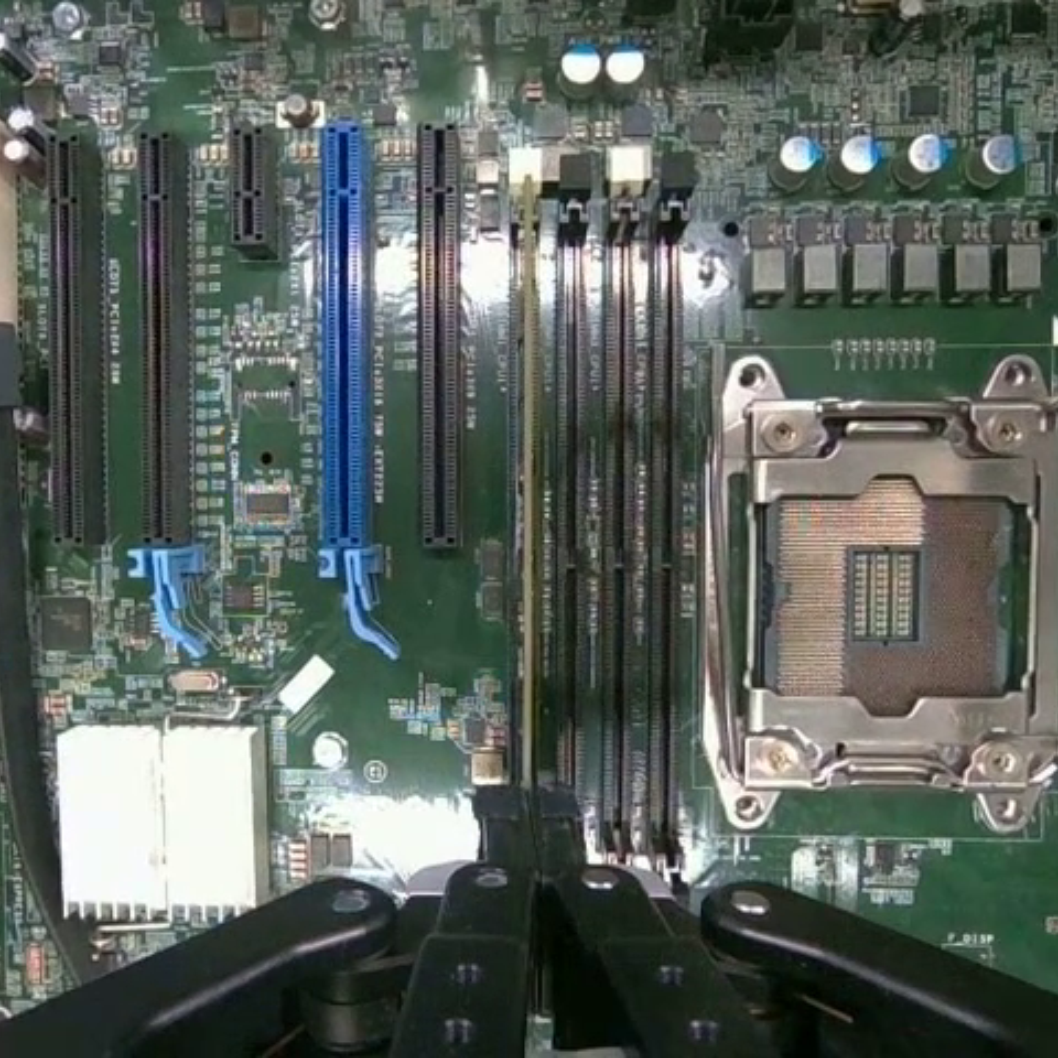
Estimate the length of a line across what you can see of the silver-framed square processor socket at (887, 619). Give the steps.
True size ≈ 8.2 cm
Endpoints: (887, 402), (887, 785)
Size in the image = 785 − 402 = 383 px
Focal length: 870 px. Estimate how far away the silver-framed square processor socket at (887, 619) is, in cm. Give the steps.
Distance from the camera = focal length × true size ÷ size in the image = 870 × 8.2 ÷ 383 = 18.6 cm
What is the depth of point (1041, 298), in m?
0.184
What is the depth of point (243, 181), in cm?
18.6
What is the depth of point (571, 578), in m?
0.190
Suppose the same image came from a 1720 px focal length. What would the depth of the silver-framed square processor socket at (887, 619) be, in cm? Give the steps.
Distance from the camera = focal length × true size ÷ size in the image = 1720 × 8.2 ÷ 383 = 36.8 cm
